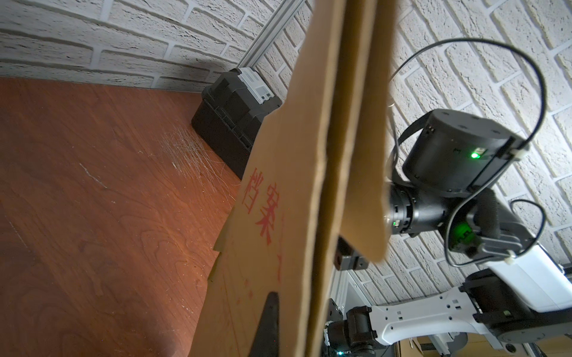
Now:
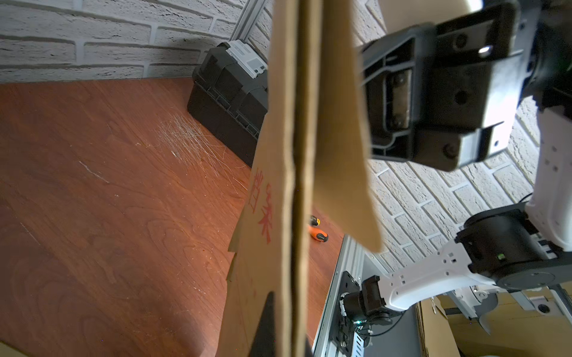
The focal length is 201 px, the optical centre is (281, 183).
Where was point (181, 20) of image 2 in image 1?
[197, 42]
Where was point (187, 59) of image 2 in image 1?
[196, 76]
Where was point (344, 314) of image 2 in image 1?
[328, 344]
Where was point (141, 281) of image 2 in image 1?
[129, 295]
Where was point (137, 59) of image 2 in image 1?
[149, 70]
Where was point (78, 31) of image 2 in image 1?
[99, 39]
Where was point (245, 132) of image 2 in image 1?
[246, 152]
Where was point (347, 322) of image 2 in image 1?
[330, 352]
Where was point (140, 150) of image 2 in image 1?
[142, 158]
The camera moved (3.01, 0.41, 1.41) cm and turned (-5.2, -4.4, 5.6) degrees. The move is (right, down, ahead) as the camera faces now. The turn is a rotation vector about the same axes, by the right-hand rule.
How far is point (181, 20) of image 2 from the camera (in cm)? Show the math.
Match in image 1: (197, 42)
Lens distortion: small, but non-square pixels can throw off triangulation
Depth ≈ 47.7 cm
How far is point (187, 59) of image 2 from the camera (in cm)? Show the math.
Match in image 1: (196, 76)
Lens distortion: small, but non-square pixels can throw off triangulation
Depth ≈ 57.7 cm
